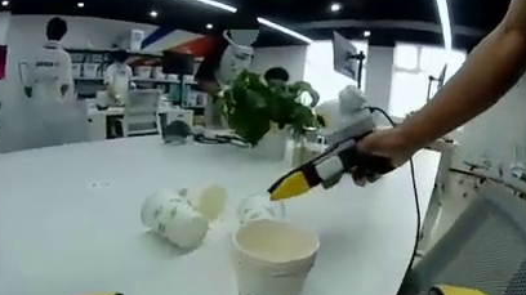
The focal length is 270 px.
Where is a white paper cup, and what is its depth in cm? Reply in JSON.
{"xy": [257, 260], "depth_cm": 19.0}
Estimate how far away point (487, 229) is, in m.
0.24
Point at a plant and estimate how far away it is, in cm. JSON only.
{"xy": [257, 103], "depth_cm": 84.6}
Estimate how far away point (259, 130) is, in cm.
91.4
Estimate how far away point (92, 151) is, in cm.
84.3
